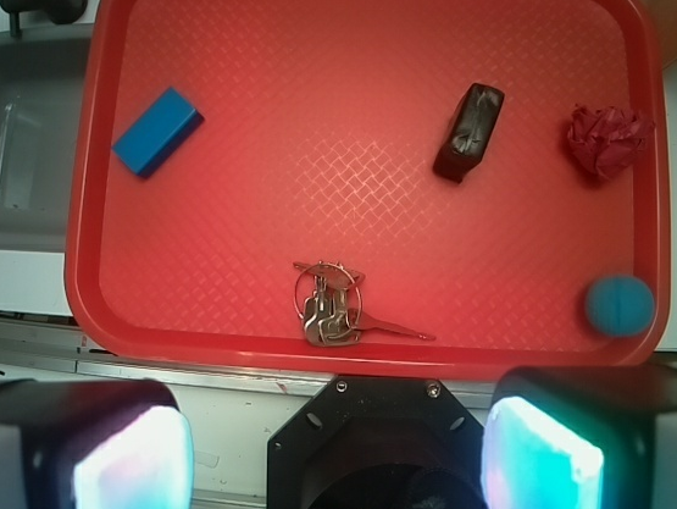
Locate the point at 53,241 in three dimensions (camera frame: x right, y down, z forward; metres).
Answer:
(-0.216, -0.010, 0.289)

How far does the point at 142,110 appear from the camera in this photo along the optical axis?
0.941 ft

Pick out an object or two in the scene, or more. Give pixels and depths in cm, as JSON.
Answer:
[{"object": "black box", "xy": [467, 132], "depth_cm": 24.2}, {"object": "flat blue block", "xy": [156, 129], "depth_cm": 27.7}, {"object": "blue ball", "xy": [620, 304], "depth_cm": 25.6}, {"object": "crumpled red wad", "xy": [608, 143], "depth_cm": 25.0}]

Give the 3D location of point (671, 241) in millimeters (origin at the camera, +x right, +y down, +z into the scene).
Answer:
(246, -10, 285)

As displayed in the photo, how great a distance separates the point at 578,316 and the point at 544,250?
0.05 metres

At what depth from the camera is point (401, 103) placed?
0.29 m

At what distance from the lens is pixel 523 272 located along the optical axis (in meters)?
0.28

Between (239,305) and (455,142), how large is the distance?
6.92 inches

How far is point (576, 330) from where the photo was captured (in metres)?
0.28

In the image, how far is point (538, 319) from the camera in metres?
0.28

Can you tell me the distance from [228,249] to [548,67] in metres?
0.27

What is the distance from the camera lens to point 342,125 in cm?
28.6

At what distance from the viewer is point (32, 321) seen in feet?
0.93

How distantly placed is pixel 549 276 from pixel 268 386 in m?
0.21

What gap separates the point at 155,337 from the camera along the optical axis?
10.62 inches
